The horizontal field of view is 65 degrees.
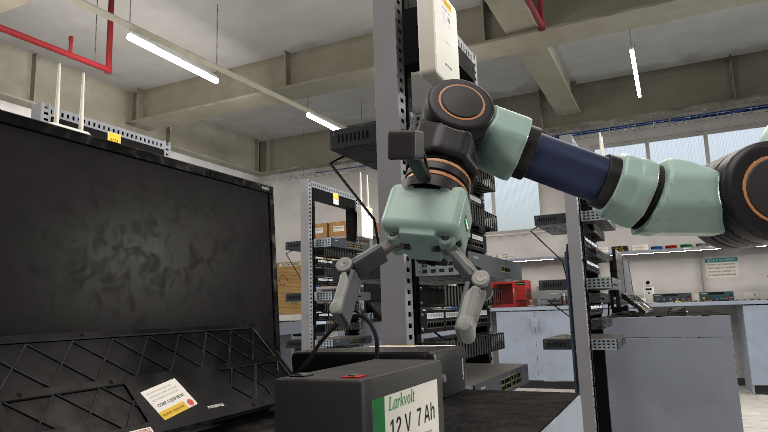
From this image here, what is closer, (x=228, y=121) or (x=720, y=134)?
(x=720, y=134)

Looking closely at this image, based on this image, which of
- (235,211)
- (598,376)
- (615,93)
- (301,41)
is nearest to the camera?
(235,211)

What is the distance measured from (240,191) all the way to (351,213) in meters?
2.692

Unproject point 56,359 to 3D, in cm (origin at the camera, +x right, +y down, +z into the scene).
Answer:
(-33.6, 14.7, 61.4)

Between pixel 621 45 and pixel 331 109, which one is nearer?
pixel 621 45

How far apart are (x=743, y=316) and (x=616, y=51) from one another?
2.880 m

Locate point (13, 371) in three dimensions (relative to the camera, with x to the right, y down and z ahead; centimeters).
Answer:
(-35.3, 14.8, 57.0)

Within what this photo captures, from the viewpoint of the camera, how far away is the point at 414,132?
1.550 feet

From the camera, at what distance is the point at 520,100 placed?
738.6 centimetres

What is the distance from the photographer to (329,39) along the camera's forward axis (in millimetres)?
5744

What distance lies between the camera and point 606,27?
479.3 cm

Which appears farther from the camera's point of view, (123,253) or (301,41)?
(301,41)

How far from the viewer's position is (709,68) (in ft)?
21.353

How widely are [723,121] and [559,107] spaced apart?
1.716m

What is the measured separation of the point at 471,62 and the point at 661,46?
533.4 centimetres

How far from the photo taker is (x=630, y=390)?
9.596ft

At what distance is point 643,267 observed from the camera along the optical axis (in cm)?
662.2

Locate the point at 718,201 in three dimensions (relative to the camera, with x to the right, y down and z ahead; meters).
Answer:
(0.316, -0.014, 0.565)

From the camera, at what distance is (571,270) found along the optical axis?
248.1cm

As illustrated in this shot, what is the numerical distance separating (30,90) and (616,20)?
5.370m

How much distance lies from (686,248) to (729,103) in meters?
1.629

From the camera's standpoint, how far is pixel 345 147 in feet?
4.232

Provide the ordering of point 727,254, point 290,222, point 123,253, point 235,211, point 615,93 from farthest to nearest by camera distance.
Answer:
point 290,222 → point 615,93 → point 727,254 → point 235,211 → point 123,253
